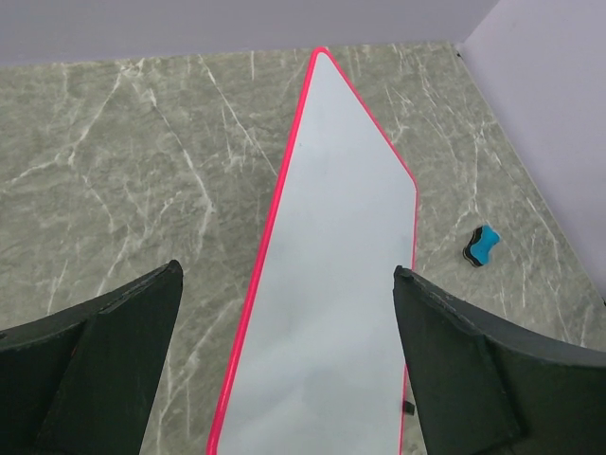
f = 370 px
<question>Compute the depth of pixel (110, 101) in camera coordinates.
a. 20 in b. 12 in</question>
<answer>a</answer>
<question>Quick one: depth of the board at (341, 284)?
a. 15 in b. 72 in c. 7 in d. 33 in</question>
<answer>a</answer>
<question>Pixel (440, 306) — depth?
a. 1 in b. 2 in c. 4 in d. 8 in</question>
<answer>c</answer>
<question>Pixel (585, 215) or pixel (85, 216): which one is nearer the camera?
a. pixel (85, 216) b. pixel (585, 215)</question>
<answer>a</answer>
